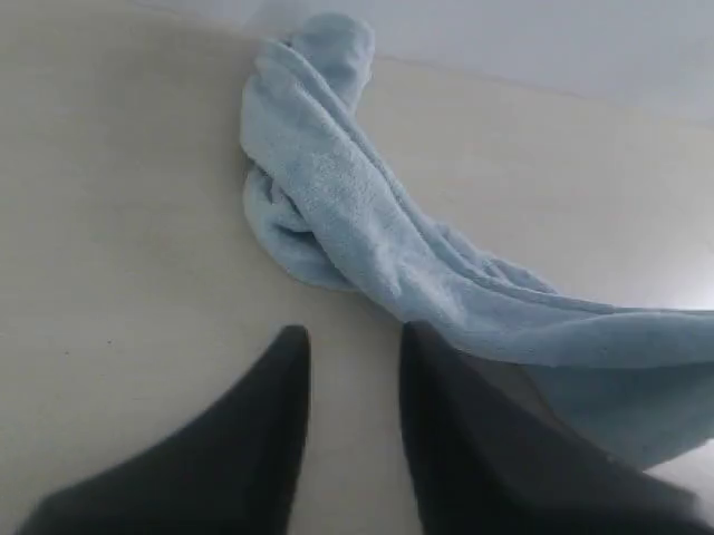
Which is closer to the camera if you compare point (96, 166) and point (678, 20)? Point (96, 166).
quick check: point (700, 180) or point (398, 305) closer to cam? Point (398, 305).
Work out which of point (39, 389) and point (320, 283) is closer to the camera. Point (39, 389).
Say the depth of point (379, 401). Roughly 0.395 metres.
